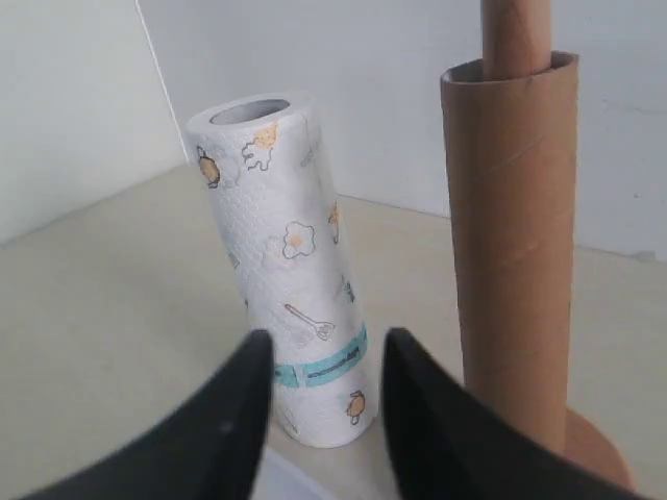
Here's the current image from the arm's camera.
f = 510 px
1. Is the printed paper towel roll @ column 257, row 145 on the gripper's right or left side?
left
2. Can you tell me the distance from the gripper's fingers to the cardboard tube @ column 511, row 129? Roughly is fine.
5 in
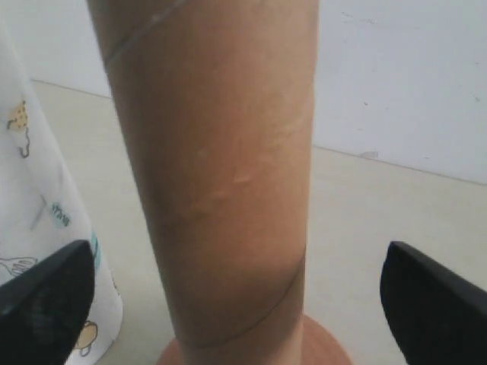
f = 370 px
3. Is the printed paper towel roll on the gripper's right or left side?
left
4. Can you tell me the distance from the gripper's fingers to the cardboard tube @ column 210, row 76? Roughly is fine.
3 in
